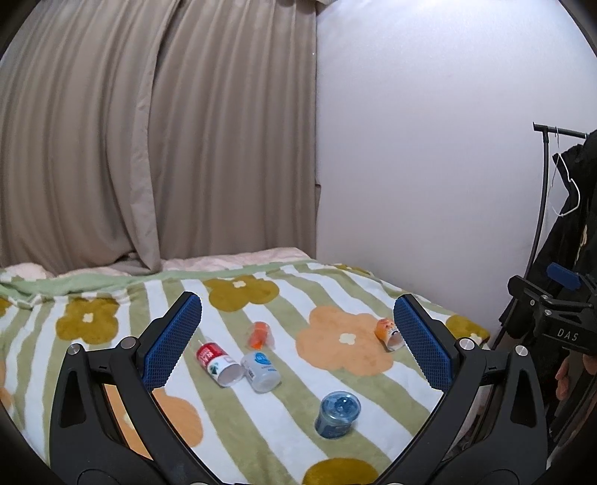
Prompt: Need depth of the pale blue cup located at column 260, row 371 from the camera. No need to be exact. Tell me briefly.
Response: Approximately 40 centimeters.

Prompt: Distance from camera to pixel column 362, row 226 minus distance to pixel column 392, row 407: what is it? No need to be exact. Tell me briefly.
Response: About 74 centimeters.

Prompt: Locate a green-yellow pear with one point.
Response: I don't see the green-yellow pear anywhere in the frame.

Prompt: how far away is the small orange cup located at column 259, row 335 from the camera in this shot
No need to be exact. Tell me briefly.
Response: Depth: 56 centimeters.

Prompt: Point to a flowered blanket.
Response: column 261, row 429

